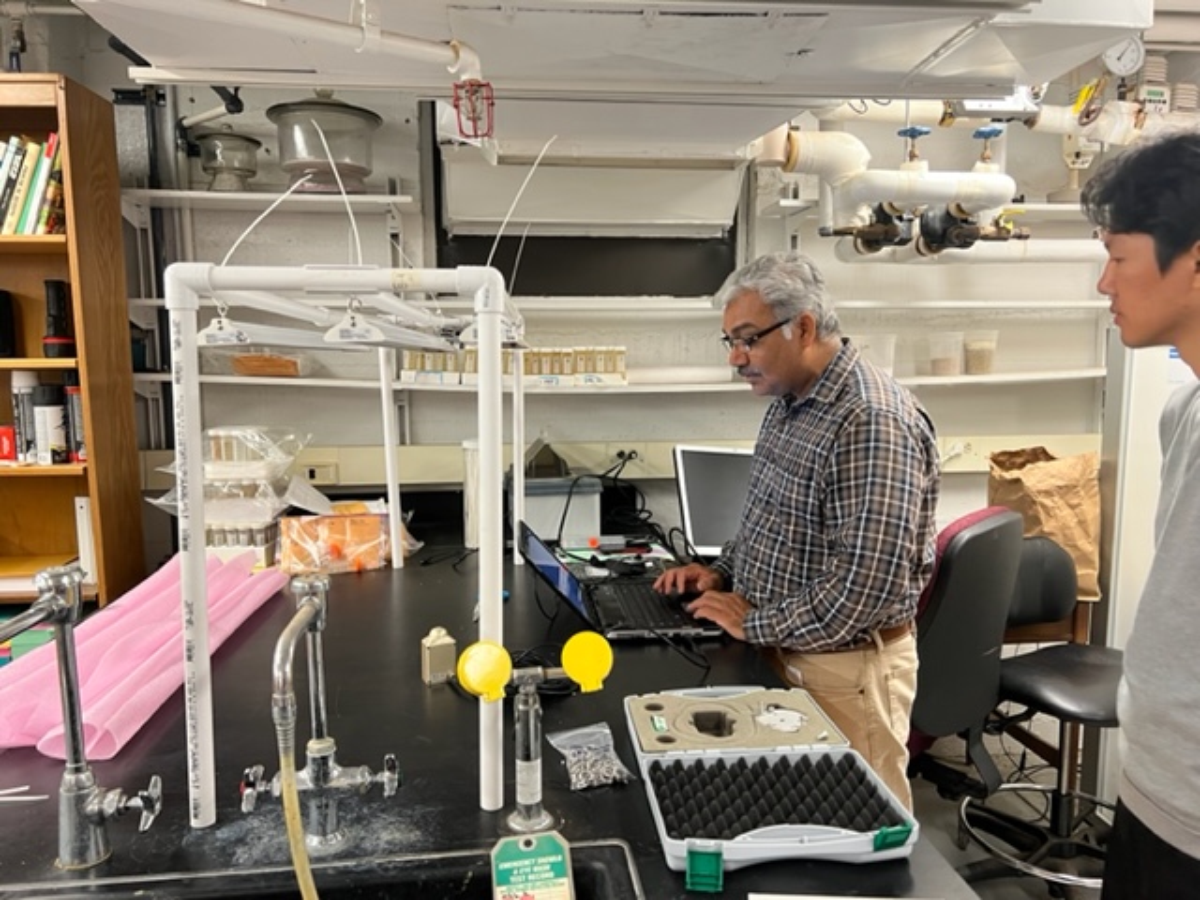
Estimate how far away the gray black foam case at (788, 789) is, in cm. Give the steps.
Edges: (657, 834), (916, 819)
Real span ~ 30.0 cm
Span in pixels = sqrt((916 - 657)**2 + (834 - 819)**2) = 259 px
Focal length ~ 730 px
Distance from the camera = focal length * real span / span in pixels = 730 * 30.0 / 259 = 84.6 cm
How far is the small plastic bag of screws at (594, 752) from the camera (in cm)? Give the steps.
Edges: (546, 736), (632, 778)
Real span ~ 12.6 cm
Span in pixels = sqrt((632 - 546)**2 + (778 - 736)**2) = 96 px
Distance from the camera = focal length * real span / span in pixels = 730 * 12.6 / 96 = 95.8 cm
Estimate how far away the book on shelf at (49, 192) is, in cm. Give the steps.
Edges: (55, 134), (40, 234)
Real span ~ 31.0 cm
Span in pixels = sqrt((55 - 40)**2 + (234 - 134)**2) = 101 px
Distance from the camera = focal length * real span / span in pixels = 730 * 31.0 / 101 = 224.1 cm
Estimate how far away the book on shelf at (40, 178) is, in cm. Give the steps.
Edges: (58, 134), (27, 234)
Real span ~ 31.8 cm
Span in pixels = sqrt((58 - 27)**2 + (234 - 134)**2) = 105 px
Distance from the camera = focal length * real span / span in pixels = 730 * 31.8 / 105 = 221.1 cm
